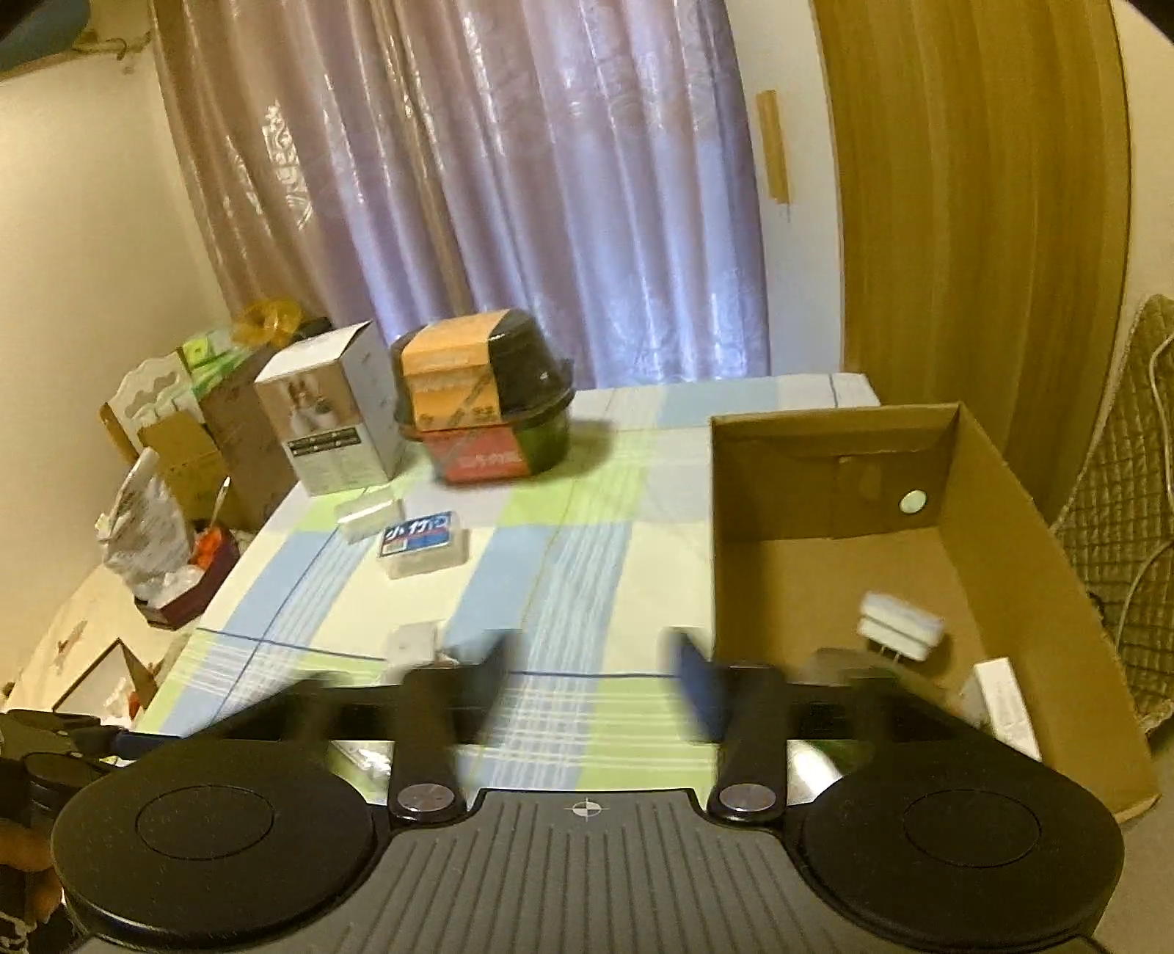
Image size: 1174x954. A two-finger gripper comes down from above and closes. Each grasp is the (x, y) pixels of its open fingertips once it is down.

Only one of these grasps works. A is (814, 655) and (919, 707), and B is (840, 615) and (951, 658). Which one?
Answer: B

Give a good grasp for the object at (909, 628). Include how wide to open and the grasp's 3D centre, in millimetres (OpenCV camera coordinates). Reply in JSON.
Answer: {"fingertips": [[845, 620], [947, 652]], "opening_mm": 81, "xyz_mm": [214, 89, 331]}

